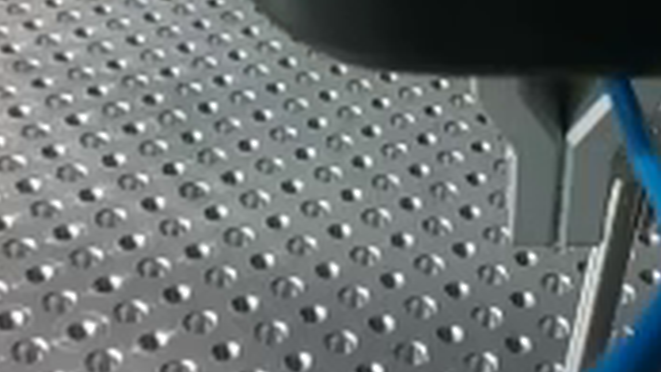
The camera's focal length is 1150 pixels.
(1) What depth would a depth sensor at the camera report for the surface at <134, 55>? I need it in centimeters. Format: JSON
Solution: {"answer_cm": 45.3}
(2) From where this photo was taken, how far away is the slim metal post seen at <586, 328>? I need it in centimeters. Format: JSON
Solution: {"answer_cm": 22.5}
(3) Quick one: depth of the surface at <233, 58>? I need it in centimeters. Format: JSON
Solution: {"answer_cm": 45.9}
